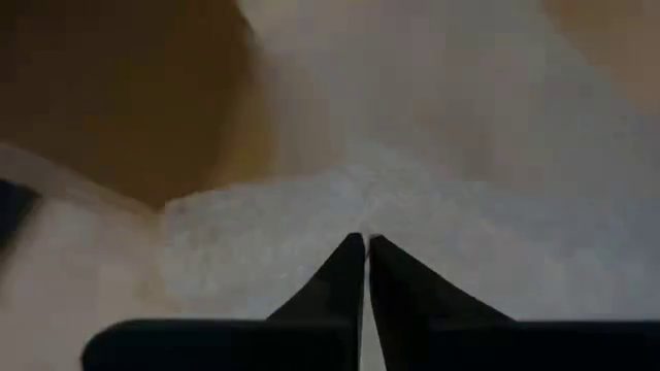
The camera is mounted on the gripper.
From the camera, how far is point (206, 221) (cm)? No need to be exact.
Approximately 34 centimetres.
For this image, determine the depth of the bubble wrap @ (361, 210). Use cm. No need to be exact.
About 30 centimetres.
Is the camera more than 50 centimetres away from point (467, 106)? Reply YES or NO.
NO
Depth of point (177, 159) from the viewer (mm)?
Around 315 millimetres.
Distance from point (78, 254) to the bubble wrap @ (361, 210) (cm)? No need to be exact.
I get 32 centimetres.
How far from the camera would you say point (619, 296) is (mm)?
I'd estimate 225 millimetres.
